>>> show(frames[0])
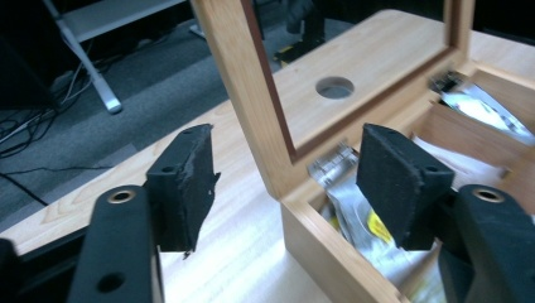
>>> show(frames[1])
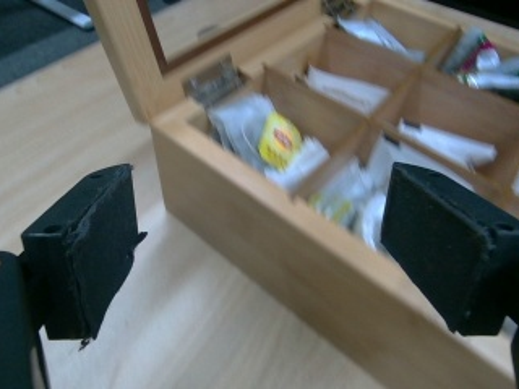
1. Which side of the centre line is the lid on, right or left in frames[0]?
right
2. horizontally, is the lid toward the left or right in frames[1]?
left
